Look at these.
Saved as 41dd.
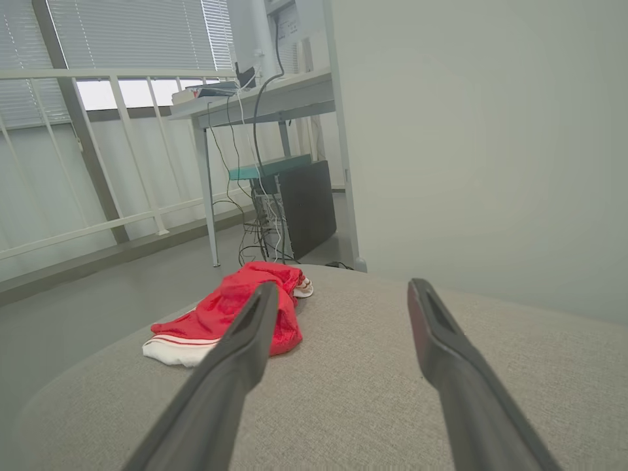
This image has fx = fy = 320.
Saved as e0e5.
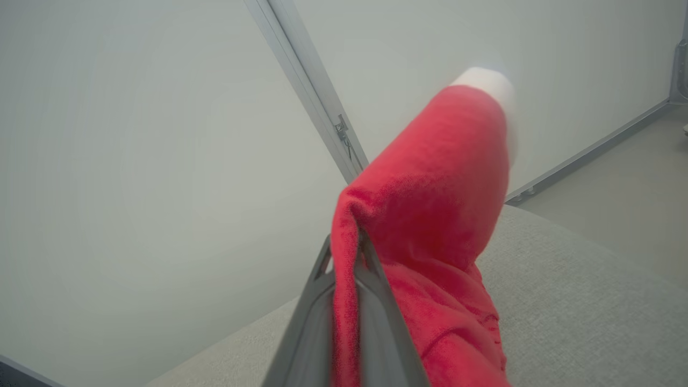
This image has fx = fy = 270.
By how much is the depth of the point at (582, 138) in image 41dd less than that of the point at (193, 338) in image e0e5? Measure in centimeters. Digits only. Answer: 18
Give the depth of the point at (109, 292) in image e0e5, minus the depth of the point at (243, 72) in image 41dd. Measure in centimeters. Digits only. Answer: -69
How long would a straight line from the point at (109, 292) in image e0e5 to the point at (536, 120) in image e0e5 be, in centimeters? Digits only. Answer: 105
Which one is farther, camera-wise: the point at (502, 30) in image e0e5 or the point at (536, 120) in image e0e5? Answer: point at (536, 120) in image e0e5
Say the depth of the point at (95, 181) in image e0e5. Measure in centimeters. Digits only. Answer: 49
